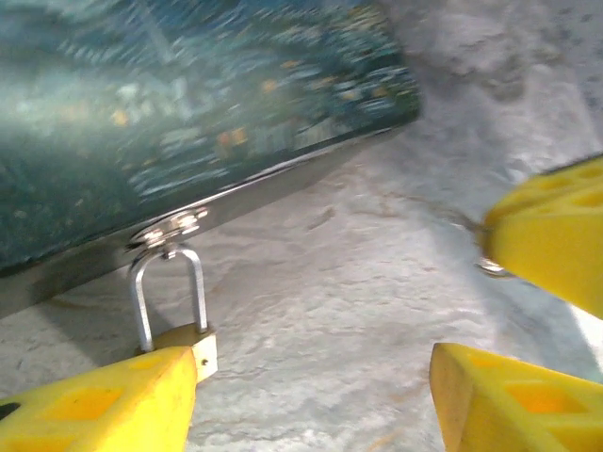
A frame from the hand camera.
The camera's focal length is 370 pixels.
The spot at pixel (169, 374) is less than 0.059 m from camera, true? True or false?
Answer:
False
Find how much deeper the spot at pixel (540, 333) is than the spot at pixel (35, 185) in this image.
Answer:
Roughly 0.223 m.
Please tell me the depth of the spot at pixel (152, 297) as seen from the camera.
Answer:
Maybe 0.166 m.
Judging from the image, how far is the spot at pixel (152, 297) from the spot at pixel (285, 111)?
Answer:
Looks like 0.104 m.
